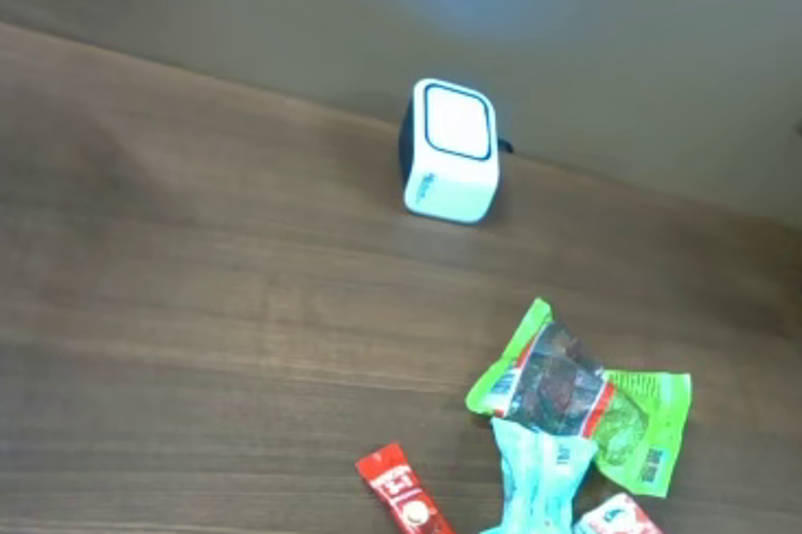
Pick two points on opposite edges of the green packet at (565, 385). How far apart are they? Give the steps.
True size ≈ 16.5 cm
Edge pixels: (503, 354), (681, 444)
Size in the image = √((681 − 503)² + (444 − 354)²) = 199 px
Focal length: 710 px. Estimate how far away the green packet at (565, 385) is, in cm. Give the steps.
Distance from the camera = focal length × true size / size in the image = 710 × 16.5 / 199 = 58.9 cm
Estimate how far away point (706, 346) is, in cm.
75.4
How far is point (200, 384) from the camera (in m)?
0.48
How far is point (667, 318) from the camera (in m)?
0.76
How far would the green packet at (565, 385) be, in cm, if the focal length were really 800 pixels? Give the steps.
Distance from the camera = focal length × true size / size in the image = 800 × 16.5 / 199 = 66.3 cm
